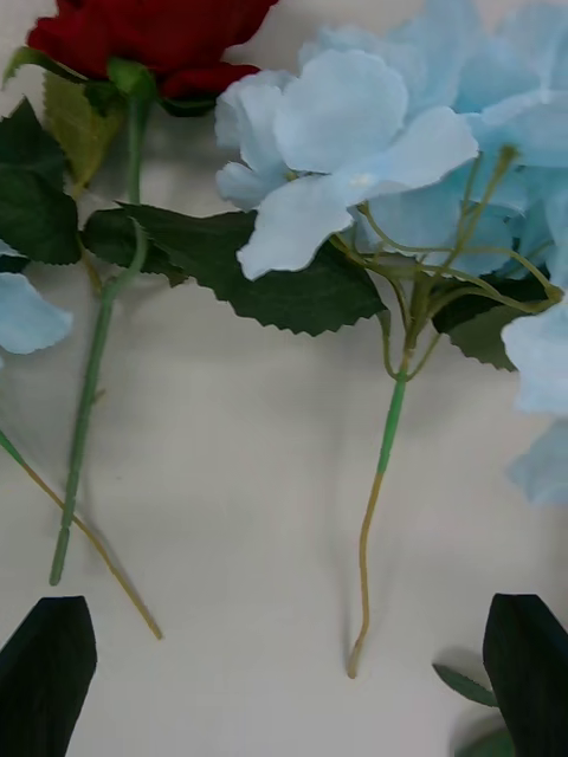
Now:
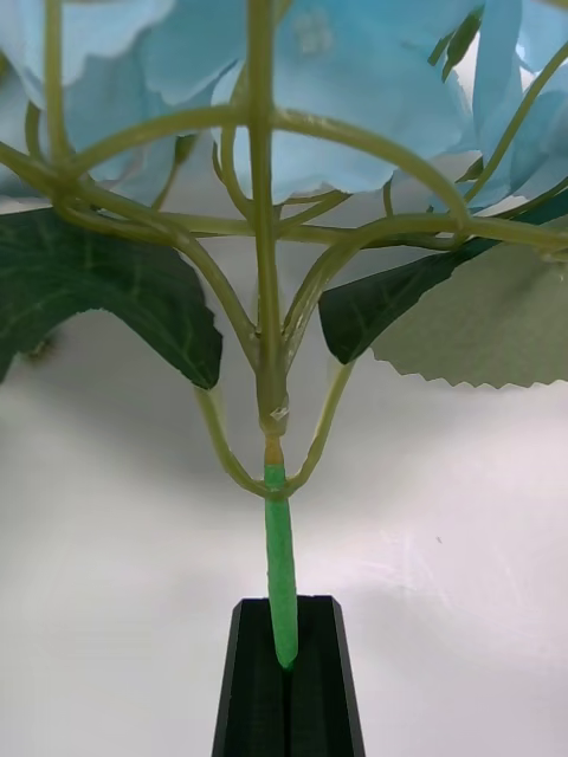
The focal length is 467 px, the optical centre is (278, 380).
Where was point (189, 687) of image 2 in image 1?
[280, 489]
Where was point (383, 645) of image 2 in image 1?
[402, 460]
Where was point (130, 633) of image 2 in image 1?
[243, 457]
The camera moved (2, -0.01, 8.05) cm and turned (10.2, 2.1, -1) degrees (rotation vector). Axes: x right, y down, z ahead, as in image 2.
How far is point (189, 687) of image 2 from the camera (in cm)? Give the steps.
Same point in image 1: (280, 489)
Lens distortion: small
Corrected for the turn = (280, 489) rotated by (-10.2, -2.1, 1) degrees = (260, 581)
Parallax in y = 581 - 687 = -106 px
Pixels from centre = 581 - 380 = 201 px
Depth = (focal length · move down - pixels from centre · move ahead) / parallax = (467 · (-0.01) - 201 · 8.05) / (-106) = (-4.67 - 1618.05) / (-106) = -1622.72 / (-106) = 15.3 cm
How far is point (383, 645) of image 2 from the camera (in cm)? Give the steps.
Same point in image 1: (402, 460)
Lens distortion: small
Corrected for the turn = (402, 460) rotated by (-10.2, -2.1, 1) degrees = (387, 550)
Parallax in y = 550 - 645 = -95 px
Pixels from centre = 550 - 380 = 170 px
Depth = (focal length · move down - pixels from centre · move ahead) / parallax = (467 · (-0.01) - 170 · 8.05) / (-95) = (-4.67 - 1368.5) / (-95) = -1373.17 / (-95) = 14.5 cm
